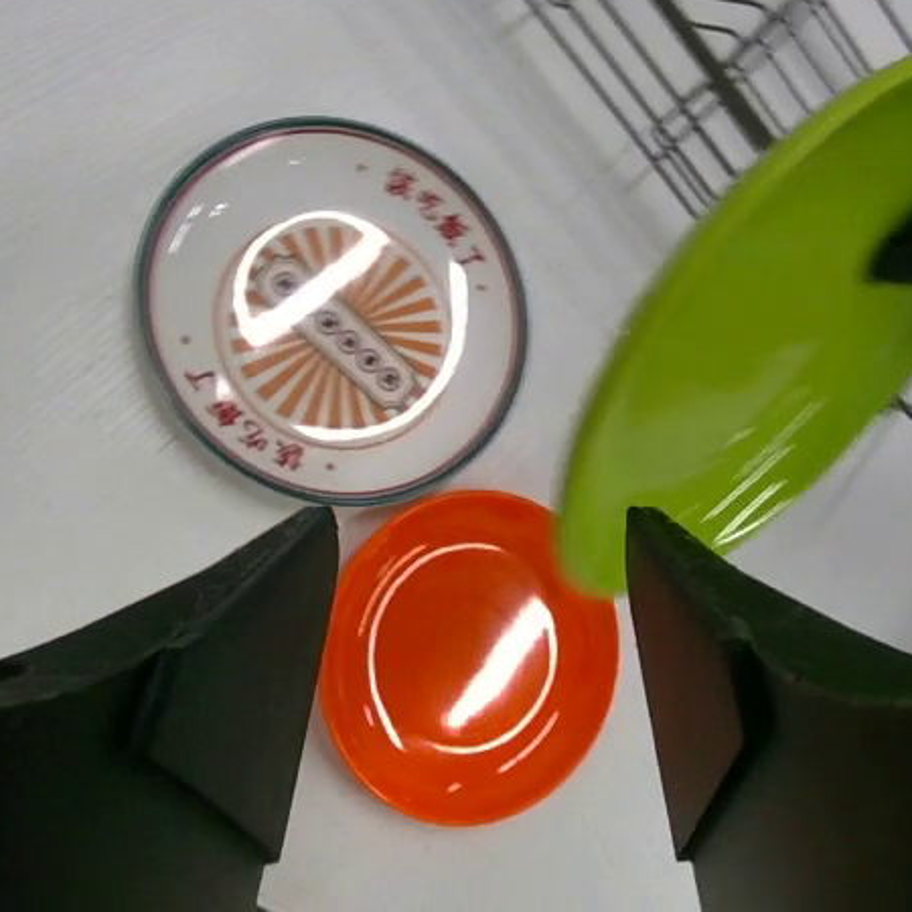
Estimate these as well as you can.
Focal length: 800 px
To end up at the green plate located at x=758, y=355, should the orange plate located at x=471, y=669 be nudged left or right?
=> right
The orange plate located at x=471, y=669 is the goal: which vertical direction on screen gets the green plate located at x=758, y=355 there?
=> down
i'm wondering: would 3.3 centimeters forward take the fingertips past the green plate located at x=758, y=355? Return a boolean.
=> False
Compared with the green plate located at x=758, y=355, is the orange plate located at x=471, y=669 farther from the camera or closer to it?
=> farther
